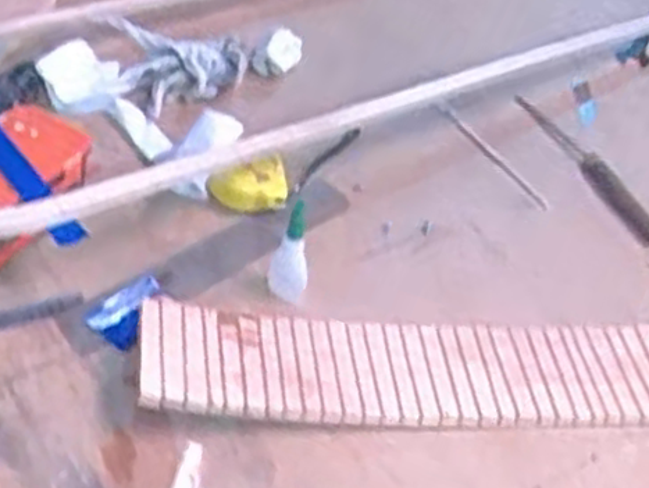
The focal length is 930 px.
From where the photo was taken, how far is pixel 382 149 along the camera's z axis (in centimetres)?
88.6

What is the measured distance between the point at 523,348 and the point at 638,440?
10.5cm

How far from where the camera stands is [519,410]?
0.686 m

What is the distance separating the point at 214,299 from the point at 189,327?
56mm

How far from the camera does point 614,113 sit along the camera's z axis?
102.0 centimetres

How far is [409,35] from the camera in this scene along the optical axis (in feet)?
3.520

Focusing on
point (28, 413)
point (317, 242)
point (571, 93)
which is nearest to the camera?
point (28, 413)

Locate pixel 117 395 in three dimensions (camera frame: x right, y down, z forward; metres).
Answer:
(-0.149, 0.109, 0.662)

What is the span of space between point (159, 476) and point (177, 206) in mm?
274

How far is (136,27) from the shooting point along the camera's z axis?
89.9 cm

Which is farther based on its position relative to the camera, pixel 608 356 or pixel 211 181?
pixel 211 181

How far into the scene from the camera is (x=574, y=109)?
0.967 m

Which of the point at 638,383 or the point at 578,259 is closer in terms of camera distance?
the point at 638,383

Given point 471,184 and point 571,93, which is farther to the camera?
point 571,93

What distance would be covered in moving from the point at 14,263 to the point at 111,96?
0.730 feet

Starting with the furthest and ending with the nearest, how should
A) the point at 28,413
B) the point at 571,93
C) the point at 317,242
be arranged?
1. the point at 571,93
2. the point at 317,242
3. the point at 28,413

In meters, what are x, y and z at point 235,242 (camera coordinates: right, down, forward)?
(-0.077, -0.001, 0.799)

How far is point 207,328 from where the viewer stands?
2.195 feet

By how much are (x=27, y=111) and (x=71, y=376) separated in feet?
0.773

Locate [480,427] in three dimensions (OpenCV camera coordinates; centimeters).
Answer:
(11.2, 13.2, 67.1)

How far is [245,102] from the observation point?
92.3 centimetres

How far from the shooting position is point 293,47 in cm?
96.3

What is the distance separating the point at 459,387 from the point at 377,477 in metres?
0.101
